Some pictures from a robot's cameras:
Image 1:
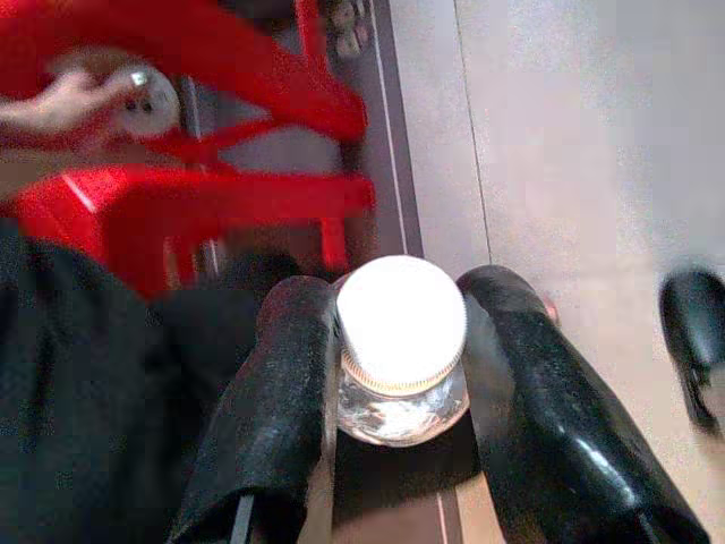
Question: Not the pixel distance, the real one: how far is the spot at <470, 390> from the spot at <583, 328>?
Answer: 61.2 cm

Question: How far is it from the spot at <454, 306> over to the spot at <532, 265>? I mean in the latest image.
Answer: 61.5 cm

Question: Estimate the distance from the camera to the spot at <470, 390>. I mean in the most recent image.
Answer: 9.1 cm

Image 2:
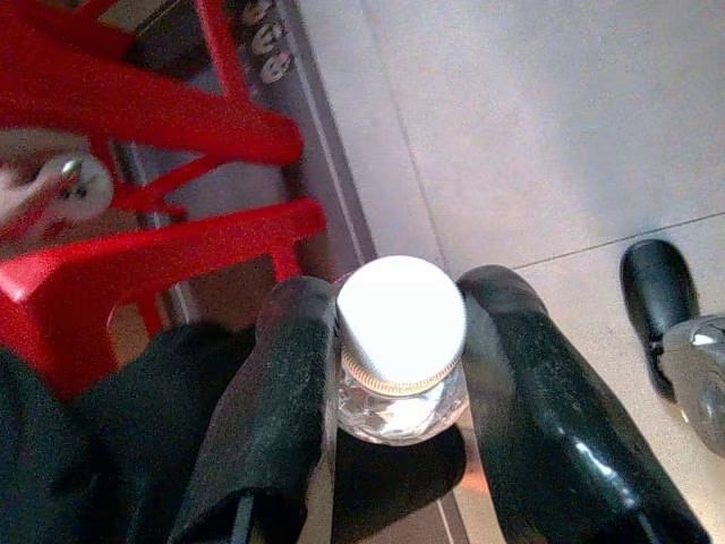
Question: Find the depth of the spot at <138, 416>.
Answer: 24.4 cm

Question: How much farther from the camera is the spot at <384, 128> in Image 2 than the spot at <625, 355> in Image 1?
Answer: 11.0 cm

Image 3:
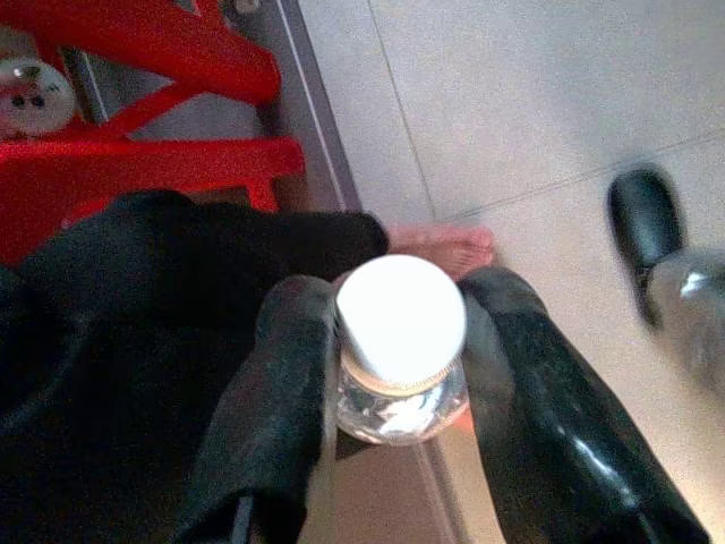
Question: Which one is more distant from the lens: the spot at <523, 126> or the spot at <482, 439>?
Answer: the spot at <523, 126>

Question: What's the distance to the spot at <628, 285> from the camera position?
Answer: 58.2 cm

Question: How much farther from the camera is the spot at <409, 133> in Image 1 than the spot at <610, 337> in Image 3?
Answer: 15.1 cm

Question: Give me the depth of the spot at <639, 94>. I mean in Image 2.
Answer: 55.9 cm

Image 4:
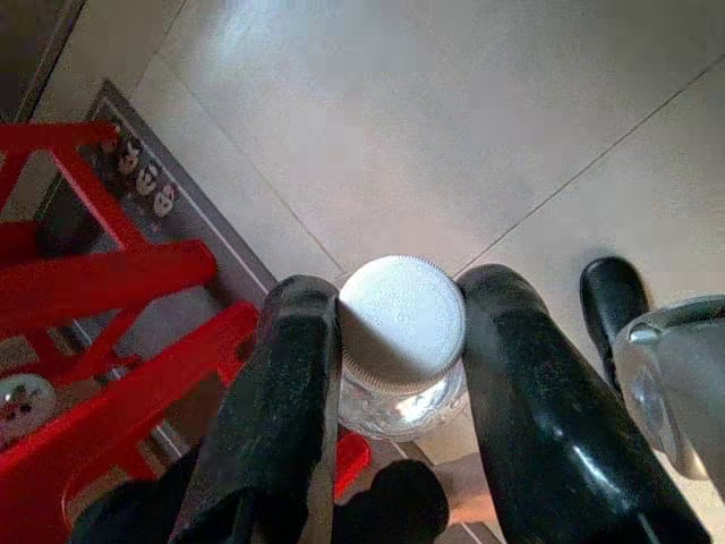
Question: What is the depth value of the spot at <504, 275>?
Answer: 9.0 cm

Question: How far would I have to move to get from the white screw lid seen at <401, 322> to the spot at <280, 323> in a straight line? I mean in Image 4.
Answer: 2.6 cm

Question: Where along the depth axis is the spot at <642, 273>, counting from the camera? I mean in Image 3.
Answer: 55.6 cm

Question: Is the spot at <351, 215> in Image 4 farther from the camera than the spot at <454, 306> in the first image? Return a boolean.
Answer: true

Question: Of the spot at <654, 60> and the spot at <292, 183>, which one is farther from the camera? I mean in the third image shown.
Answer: the spot at <292, 183>

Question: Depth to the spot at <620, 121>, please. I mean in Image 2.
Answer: 57.2 cm

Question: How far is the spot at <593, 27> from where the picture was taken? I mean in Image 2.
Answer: 57.2 cm

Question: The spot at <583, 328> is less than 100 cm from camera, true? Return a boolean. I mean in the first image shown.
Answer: true

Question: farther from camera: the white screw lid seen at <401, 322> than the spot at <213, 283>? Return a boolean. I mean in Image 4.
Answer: false

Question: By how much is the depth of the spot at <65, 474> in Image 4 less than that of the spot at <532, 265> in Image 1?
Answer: 20.5 cm

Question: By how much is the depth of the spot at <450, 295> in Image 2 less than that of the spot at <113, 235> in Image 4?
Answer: 60.0 cm

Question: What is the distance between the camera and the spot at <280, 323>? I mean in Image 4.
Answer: 7.4 cm

